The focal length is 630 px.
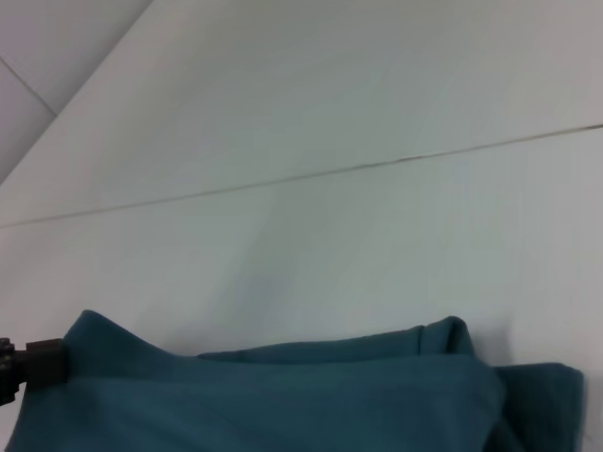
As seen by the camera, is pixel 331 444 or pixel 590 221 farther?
pixel 590 221

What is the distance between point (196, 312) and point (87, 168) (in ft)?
1.115

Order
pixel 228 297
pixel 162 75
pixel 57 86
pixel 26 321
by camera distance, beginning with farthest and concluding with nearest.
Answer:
pixel 57 86, pixel 162 75, pixel 26 321, pixel 228 297

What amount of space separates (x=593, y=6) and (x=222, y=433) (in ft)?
1.098

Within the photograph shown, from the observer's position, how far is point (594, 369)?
0.777 ft

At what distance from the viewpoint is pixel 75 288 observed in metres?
0.503

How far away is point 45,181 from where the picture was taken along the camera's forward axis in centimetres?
71.4

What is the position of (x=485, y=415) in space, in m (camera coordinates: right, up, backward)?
(0.065, -0.067, -0.223)

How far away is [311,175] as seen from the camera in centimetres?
43.4

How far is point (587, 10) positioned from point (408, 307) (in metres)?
0.231

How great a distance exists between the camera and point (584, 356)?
24.2 centimetres

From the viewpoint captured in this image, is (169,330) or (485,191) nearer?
(485,191)

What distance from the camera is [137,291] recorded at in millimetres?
449

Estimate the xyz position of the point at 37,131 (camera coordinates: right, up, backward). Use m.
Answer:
(-0.358, 0.128, -0.874)

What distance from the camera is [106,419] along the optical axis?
29.8cm

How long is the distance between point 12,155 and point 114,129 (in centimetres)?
21.7

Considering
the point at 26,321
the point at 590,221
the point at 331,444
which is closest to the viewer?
the point at 331,444

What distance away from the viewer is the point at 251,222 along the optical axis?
1.420 feet

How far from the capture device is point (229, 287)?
0.395m

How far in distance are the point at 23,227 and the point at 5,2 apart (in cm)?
35.7

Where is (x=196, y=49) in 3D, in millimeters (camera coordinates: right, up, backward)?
(-123, 207, -752)

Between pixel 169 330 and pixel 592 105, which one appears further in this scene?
pixel 169 330

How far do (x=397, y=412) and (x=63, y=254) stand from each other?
403mm
